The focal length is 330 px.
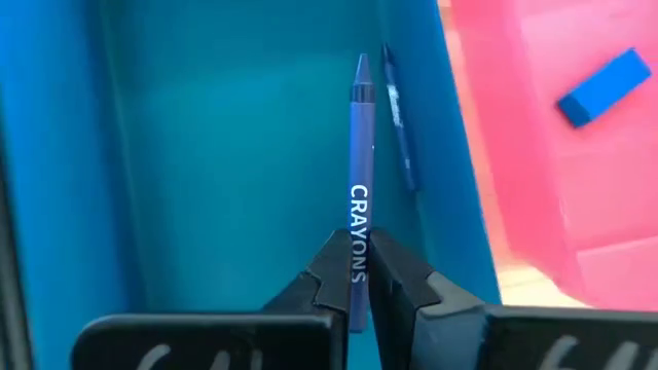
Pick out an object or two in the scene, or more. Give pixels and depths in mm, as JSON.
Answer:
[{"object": "blue crayon", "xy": [358, 195], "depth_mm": 97}]

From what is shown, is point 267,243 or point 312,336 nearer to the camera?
point 312,336

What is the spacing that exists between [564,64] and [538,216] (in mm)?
92

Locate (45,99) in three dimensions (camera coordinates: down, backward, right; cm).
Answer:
(-4.2, -15.6, -13.5)

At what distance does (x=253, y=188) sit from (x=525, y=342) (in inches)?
6.96

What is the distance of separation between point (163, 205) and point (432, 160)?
0.514ft

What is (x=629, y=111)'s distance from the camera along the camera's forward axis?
19.4 cm

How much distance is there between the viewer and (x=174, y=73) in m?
0.203

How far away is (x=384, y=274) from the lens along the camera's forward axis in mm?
77

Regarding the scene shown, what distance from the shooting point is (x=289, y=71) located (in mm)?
201

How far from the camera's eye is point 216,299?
0.196 metres

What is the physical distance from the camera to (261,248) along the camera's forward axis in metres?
0.197

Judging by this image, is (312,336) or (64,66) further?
(64,66)

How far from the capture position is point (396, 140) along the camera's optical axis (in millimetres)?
196

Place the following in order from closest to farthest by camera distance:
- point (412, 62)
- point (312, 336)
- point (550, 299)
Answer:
1. point (312, 336)
2. point (412, 62)
3. point (550, 299)

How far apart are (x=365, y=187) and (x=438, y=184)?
82 millimetres

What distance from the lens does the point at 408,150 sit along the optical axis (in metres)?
0.191

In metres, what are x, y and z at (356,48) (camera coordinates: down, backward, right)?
(-0.084, -0.200, 0.015)
